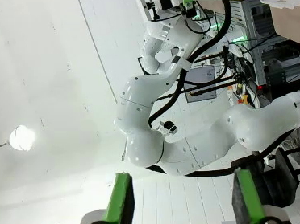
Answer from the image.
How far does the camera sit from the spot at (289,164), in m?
Around 2.388m
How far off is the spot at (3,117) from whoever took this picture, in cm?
Around 509.2cm
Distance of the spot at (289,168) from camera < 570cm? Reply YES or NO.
YES
